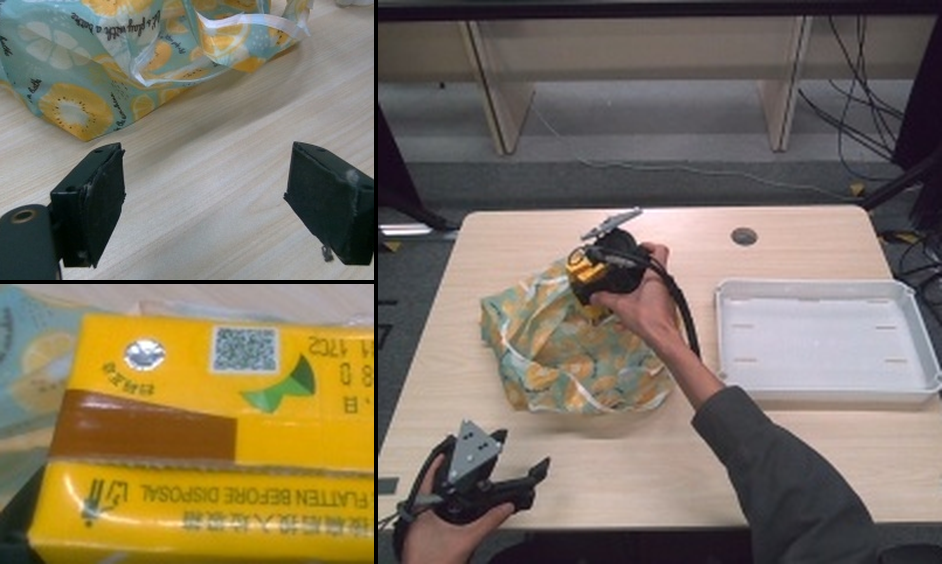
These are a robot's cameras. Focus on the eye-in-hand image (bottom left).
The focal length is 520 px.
Prompt: Report the depth value at the yellow drink carton at [281, 507]. I need it in m. Leave out the unit.
Response: 0.066

Prompt: Under 0.03 m from the camera, the surface at [336, 500]?
Response: nope

Prompt: So how far away from us is the surface at [106, 392] in this picture in m? Leave out the unit.
Response: 0.078

Prompt: What is the true 3D distance from the surface at [336, 500] to the yellow drink carton at [281, 507] in m? Leave out the unit.
Response: 0.007

Prompt: Estimate the distance between the camera and the surface at [106, 526]. I need it in m. Leave out the unit.
Response: 0.066

Prompt: Pick the nearer of the surface at [164, 308] and the surface at [329, 486].
Response: surface at [329, 486]

Prompt: How far into the scene is the surface at [317, 539], counting from the camera in m? Leave out the unit.
Response: 0.064

Prompt: Compute the depth of the surface at [269, 349] in camera coordinates. I need it in m. Leave out the unit.
Response: 0.081

